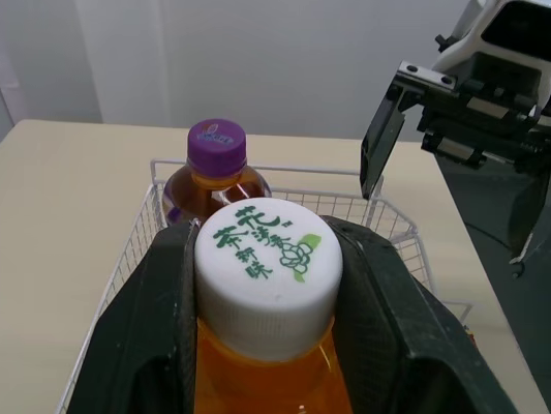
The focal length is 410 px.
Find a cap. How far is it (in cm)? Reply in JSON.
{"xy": [267, 255], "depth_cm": 8.1}
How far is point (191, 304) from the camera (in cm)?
7.9
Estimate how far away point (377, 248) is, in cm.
7.7
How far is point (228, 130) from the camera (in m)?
0.188
